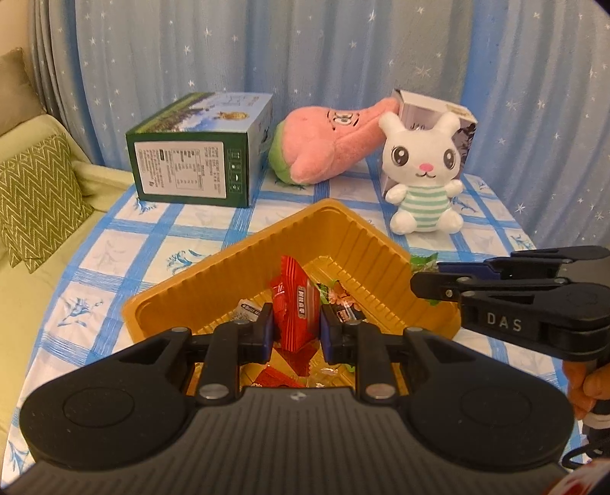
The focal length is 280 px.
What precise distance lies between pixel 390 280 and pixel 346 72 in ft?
1.788

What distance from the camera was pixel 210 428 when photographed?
0.047 meters

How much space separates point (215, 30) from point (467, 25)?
0.599 metres

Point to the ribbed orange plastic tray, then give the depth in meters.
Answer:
[244,262], 0.290 meters

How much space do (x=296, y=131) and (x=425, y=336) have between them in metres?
0.423

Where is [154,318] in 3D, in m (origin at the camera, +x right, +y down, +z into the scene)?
(-0.136, 0.073, 0.240)

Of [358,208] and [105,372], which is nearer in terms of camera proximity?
[105,372]

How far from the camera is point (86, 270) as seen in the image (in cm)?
31.6

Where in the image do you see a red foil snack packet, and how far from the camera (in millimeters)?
(296, 304), 130 millimeters

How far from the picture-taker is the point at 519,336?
0.308 feet

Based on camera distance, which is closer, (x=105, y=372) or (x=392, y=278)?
(x=105, y=372)

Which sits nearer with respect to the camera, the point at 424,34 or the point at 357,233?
the point at 357,233

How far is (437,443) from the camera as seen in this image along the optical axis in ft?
0.132

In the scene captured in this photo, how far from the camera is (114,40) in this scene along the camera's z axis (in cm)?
64.6

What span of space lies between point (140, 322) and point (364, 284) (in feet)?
0.822

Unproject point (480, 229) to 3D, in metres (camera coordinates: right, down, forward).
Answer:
(0.340, -0.021, 0.451)

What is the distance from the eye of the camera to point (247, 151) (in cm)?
38.1

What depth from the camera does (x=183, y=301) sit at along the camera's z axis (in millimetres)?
258

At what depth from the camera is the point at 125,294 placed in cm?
30.1
